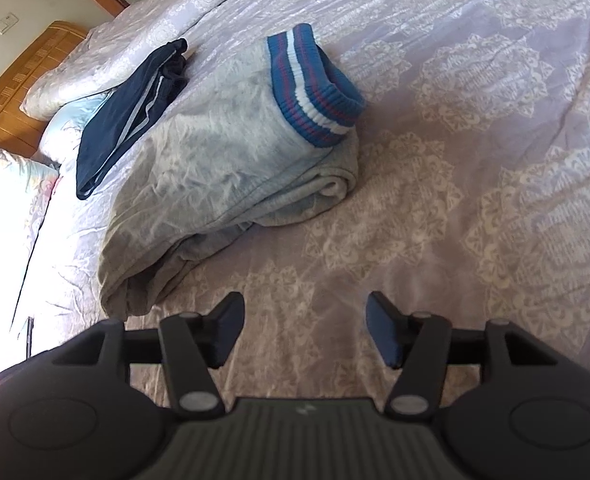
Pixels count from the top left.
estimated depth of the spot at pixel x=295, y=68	8.5 in
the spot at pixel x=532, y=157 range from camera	6.4 in
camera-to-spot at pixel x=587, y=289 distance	4.6 in
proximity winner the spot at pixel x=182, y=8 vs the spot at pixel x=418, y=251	the spot at pixel x=418, y=251
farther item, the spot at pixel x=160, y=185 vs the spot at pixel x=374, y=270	the spot at pixel x=160, y=185
